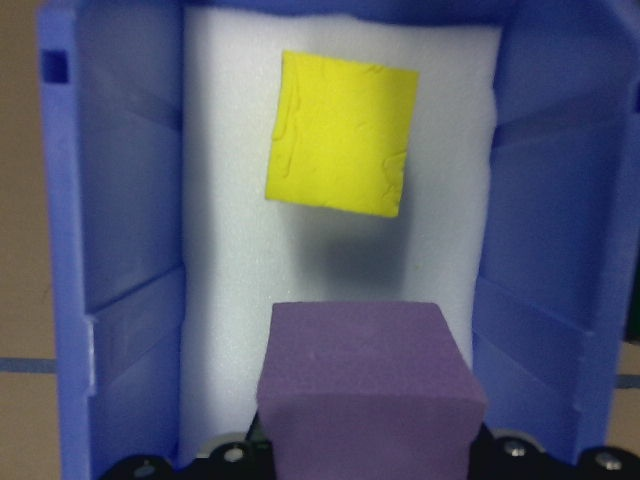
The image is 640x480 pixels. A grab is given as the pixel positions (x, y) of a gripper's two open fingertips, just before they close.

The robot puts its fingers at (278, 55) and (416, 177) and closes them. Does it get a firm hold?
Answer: Yes

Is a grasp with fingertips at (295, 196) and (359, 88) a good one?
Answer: No

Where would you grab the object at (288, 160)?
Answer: [[254, 129], [417, 155]]

